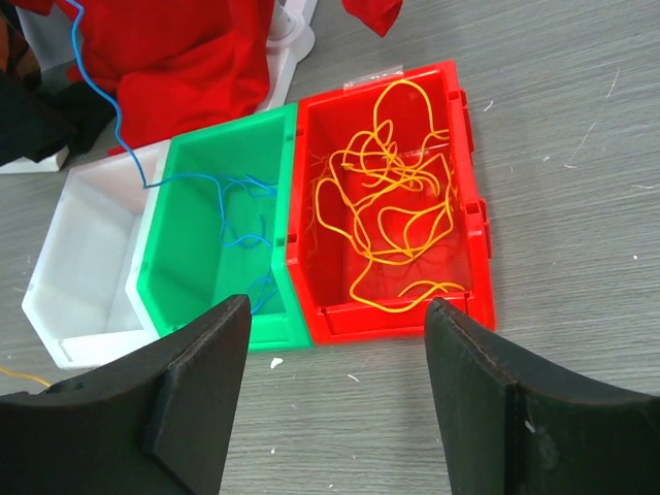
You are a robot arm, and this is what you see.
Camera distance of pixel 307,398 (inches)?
About 12.6 inches.

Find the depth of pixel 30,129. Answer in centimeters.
About 36.1 centimeters.

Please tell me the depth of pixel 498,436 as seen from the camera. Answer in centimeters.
About 7.8 centimeters.

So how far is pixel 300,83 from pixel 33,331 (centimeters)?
About 38.1 centimeters.

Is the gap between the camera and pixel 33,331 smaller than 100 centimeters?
Yep.

